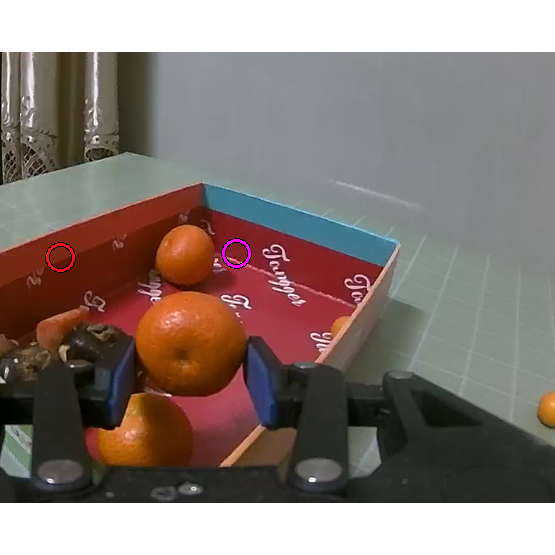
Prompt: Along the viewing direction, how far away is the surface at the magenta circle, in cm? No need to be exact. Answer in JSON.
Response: {"estimate_cm": 36}

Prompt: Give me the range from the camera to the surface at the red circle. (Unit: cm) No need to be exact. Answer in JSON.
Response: {"estimate_cm": 24}

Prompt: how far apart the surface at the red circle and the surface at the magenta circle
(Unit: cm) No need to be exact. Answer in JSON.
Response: {"estimate_cm": 15}

